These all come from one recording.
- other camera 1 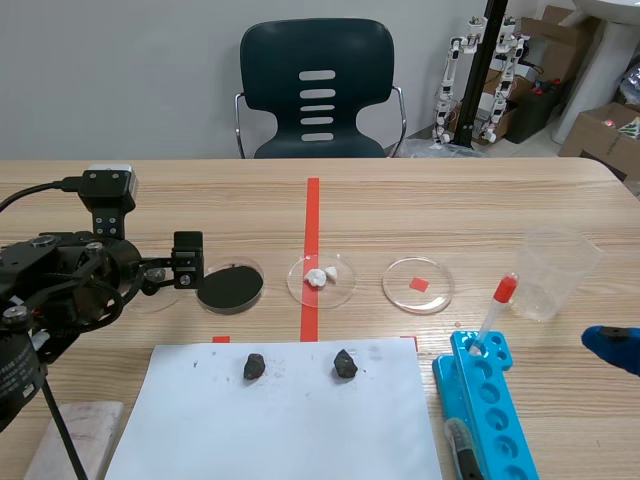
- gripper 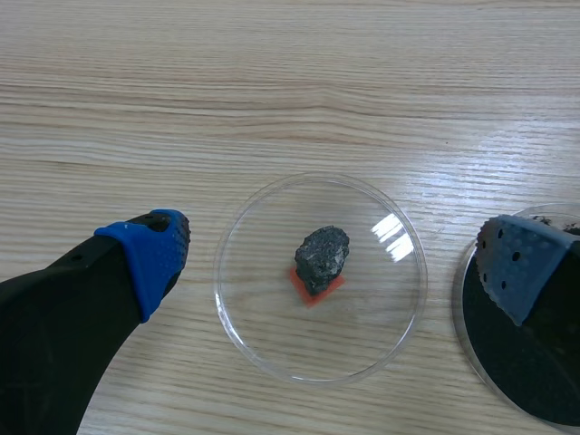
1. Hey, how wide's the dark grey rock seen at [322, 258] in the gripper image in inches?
Approximately 1.1 inches.
